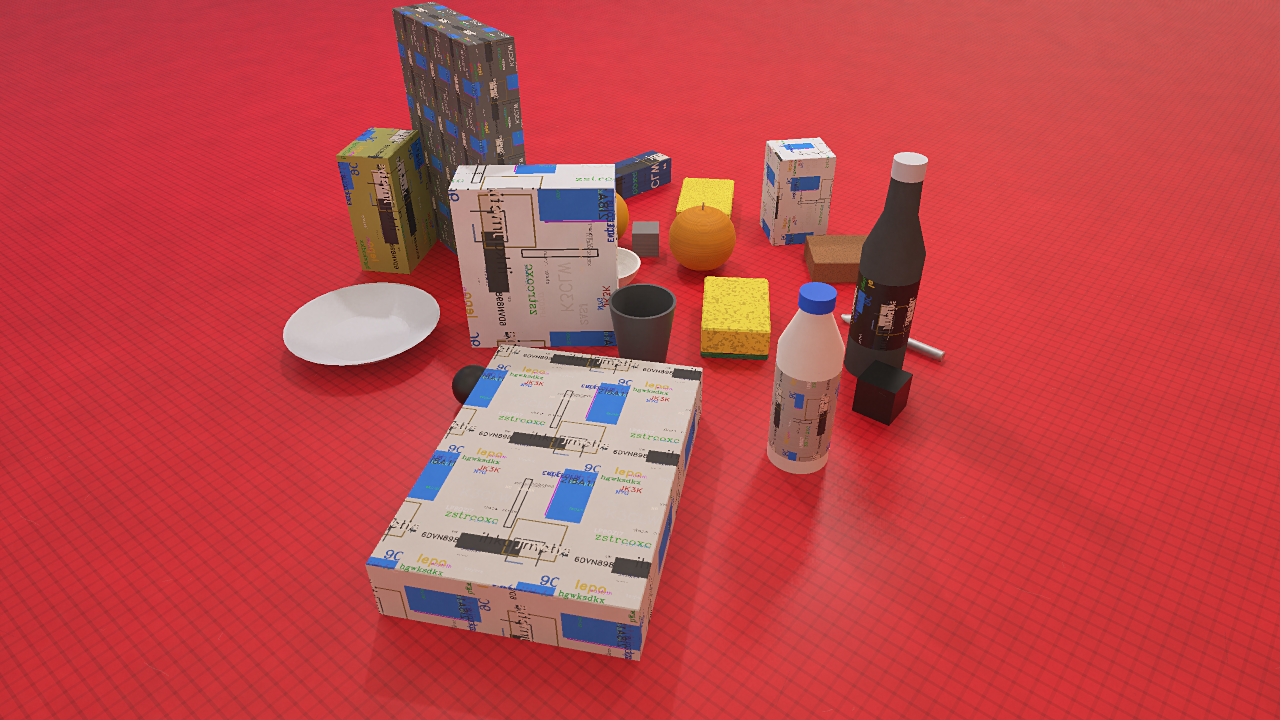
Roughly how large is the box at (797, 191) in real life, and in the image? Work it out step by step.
Real size ≈ 13.2 cm
Edges: (793, 243), (802, 139)
Size in pixels = √((802 - 793)² + (243 - 139)²) = 104 px
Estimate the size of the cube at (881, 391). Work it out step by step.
Real size ≈ 5.4 cm
Edges: (871, 418), (891, 366)
Size in pixels = √((891 - 871)² + (418 - 366)²) = 56 px
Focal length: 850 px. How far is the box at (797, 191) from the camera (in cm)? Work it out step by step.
Depth = focal length × real size / size in pixels = 850 × 13.2 / 104 = 107.9 cm
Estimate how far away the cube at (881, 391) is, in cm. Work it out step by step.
Depth = focal length × real size / size in pixels = 850 × 5.4 / 56 = 82.0 cm
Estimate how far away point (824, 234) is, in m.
1.12
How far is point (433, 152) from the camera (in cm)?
104.7
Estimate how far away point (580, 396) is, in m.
0.77
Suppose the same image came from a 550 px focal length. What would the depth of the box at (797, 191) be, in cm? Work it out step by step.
Depth = focal length × real size / size in pixels = 550 × 13.2 / 104 = 69.8 cm
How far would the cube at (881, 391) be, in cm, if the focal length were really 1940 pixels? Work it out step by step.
Depth = focal length × real size / size in pixels = 1940 × 5.4 / 56 = 187.1 cm
